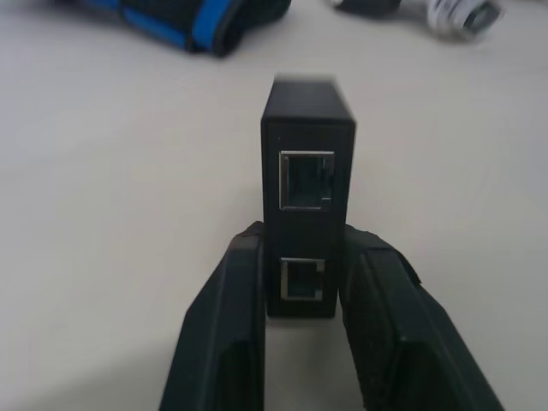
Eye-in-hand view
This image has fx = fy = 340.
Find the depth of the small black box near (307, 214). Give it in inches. Estimated at 3 inches.
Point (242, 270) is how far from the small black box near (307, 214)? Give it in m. The distance is about 0.02 meters.
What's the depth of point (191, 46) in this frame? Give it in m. Around 0.25 meters.
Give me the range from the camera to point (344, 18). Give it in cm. Estimated at 30 centimeters.
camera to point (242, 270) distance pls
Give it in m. Roughly 0.07 meters.
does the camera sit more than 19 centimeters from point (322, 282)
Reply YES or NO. NO.
